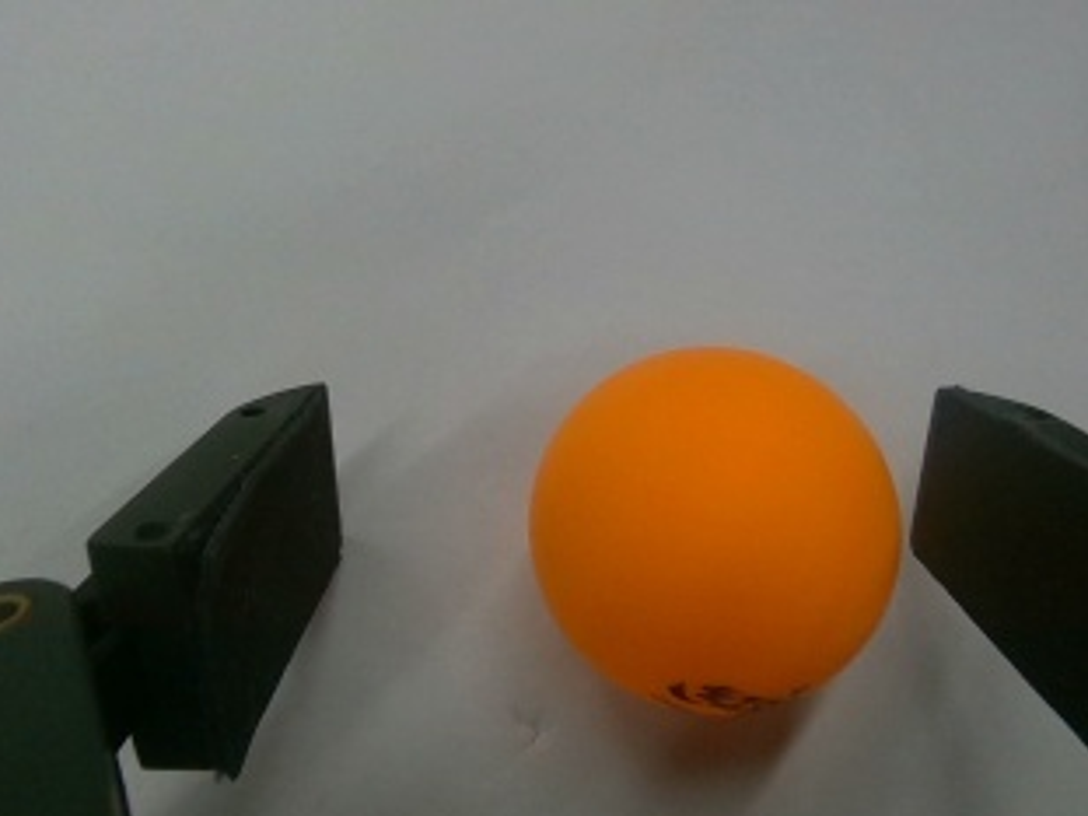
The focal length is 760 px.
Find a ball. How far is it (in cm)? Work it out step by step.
Position in the image: (715, 527)
Opposite edges: (583, 400), (845, 662)
Span in pixels = √((845 − 583)² + (662 − 400)²) = 371 px
Actual span ≈ 3.7 cm
Depth = focal length × actual span / span in pixels = 760 × 3.7 / 371 = 7.6 cm
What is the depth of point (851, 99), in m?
0.157
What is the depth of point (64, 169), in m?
0.130
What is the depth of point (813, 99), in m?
0.156
